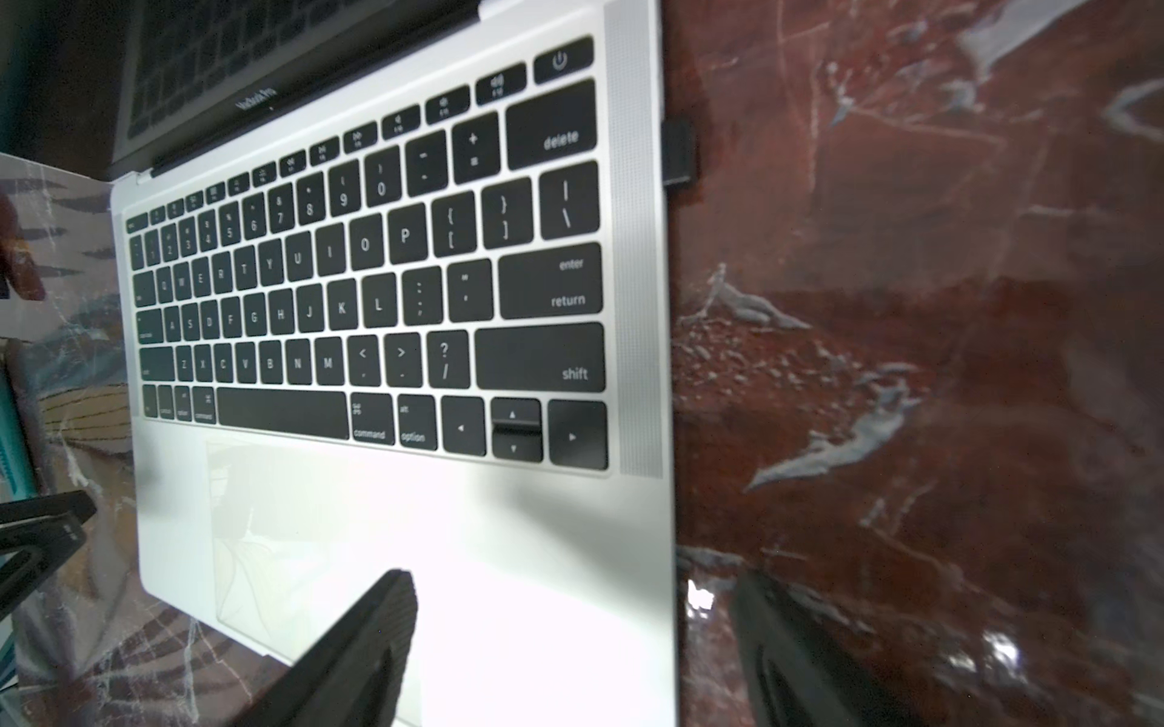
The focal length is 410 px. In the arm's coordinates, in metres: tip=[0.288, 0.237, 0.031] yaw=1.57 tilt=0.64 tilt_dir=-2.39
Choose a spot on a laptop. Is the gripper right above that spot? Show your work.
Laptop: at (535, 522)
Spot straight below the gripper: (596, 566)
Offset right in the image ~ -0.018 m
Offset up in the image ~ 0.008 m
Image right, in the arm's axes = (cos(yaw), sin(yaw)) = (cos(1.57), sin(1.57)) = (0.001, 1.000)
Image up, in the arm's axes = (-sin(yaw), cos(yaw)) = (-1.000, 0.001)
Move = offset right * image right + offset up * image up = -0.018 * (0.001, 1.000) + 0.008 * (-1.000, 0.001) = (-0.008, -0.018) m
Goal = tip + move = (0.288, 0.237) + (-0.008, -0.018) = (0.280, 0.219) m
Length of the move = sqrt((-0.008)**2 + (-0.018)**2) = 0.01970 m
Lined up (within 0.02 m)? 0.01970 < 0.02, so yes
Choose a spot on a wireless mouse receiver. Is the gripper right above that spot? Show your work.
Wireless mouse receiver: at (678, 154)
Spot straight below the gripper: (596, 566)
Offset right in the image ~ 0.021 m
Offset up in the image ~ 0.095 m
Image right, in the arm's axes = (cos(yaw), sin(yaw)) = (cos(1.57), sin(1.57)) = (0.001, 1.000)
Image up, in the arm's axes = (-sin(yaw), cos(yaw)) = (-1.000, 0.001)
Move = offset right * image right + offset up * image up = 0.021 * (0.001, 1.000) + 0.095 * (-1.000, 0.001) = (-0.095, 0.021) m
Goal = tip + move = (0.288, 0.237) + (-0.095, 0.021) = (0.193, 0.258) m
Length of the move = sqrt((-0.095)**2 + 0.021**2) = 0.097 m
Lined up (within 0.02 m)? 0.097 >= 0.02, so no
